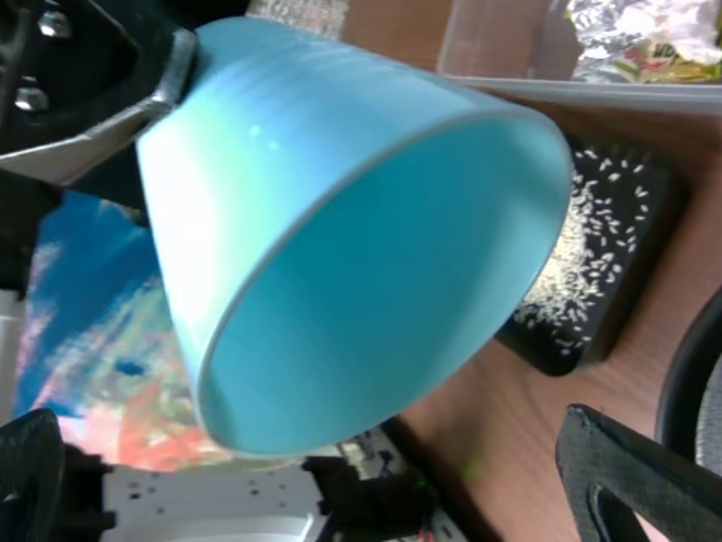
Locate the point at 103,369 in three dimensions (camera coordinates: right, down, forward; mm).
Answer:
(-506, 194, 910)

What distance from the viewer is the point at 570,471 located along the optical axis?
9.7cm

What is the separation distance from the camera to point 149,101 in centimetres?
9.2

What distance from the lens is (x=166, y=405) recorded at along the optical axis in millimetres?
1003

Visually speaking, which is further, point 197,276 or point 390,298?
point 390,298

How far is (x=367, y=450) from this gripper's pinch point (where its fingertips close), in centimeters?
55.6

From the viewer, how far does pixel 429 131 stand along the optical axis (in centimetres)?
6.2

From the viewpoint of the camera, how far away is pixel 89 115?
0.346ft

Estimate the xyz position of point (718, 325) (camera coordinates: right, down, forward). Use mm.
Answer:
(232, 36, 343)

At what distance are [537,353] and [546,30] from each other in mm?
309

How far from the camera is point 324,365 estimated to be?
0.373 ft

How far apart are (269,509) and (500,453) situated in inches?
9.03

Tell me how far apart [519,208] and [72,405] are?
3.439ft

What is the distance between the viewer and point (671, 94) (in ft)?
1.185

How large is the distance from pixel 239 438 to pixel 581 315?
15.80 inches

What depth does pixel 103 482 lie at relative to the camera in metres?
0.363

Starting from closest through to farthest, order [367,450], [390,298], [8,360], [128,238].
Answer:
[390,298]
[8,360]
[367,450]
[128,238]

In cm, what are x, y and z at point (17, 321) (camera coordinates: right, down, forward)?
(-18.6, 2.7, 24.5)

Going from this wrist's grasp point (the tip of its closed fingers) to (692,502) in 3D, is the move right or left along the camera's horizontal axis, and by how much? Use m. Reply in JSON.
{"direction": "right", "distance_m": 0.054}

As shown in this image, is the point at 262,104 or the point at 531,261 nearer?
the point at 262,104

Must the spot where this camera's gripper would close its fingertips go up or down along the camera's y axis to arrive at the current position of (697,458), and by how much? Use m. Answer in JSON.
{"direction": "down", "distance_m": 0.093}

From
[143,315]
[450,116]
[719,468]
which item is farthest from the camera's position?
[143,315]

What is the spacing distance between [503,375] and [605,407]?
10.5 cm

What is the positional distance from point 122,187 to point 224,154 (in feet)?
0.314

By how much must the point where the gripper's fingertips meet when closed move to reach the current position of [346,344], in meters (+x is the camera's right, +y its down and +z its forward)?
(0.007, -0.017, 0.023)

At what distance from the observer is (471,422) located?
0.530 metres
